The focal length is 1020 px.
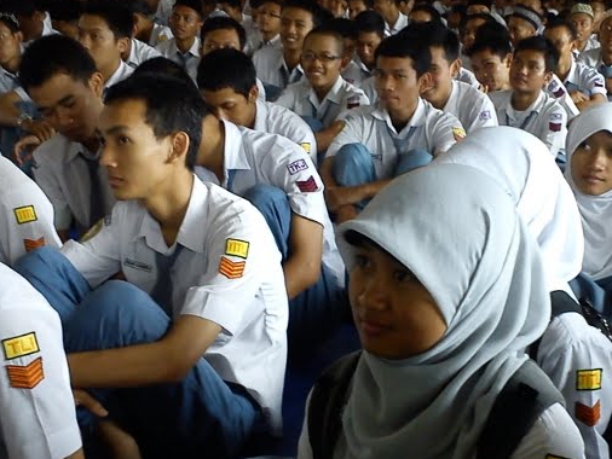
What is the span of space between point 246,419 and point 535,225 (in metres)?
0.85

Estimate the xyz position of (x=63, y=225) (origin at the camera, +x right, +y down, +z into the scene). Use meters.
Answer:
(-0.83, -0.01, 3.66)

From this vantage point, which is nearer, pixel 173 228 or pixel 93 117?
pixel 173 228

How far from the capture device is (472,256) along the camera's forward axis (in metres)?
1.36

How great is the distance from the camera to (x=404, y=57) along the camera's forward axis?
440 cm

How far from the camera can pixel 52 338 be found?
1.64 m

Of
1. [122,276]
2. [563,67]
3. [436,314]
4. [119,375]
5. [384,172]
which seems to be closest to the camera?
[436,314]

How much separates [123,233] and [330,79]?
2.50m

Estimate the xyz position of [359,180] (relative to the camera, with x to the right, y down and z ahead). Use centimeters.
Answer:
(23, -20, 428)

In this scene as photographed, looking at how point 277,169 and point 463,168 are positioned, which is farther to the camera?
point 277,169

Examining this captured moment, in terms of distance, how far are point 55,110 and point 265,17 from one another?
4111 millimetres

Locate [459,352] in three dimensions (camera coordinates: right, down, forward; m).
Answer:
(0.21, 0.17, 1.38)

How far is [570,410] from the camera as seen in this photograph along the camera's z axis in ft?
6.63

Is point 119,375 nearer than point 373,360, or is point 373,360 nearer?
point 373,360

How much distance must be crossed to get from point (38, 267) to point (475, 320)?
4.81ft

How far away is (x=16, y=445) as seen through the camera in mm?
1623

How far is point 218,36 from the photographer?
554 cm

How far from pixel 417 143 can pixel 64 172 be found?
5.10 feet

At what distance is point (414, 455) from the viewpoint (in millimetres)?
1392

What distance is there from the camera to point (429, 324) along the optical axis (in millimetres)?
1351

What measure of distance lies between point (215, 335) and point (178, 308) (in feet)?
1.05

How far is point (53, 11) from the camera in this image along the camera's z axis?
6.54 m

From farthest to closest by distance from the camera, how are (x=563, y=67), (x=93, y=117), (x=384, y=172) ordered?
(x=563, y=67) > (x=384, y=172) > (x=93, y=117)
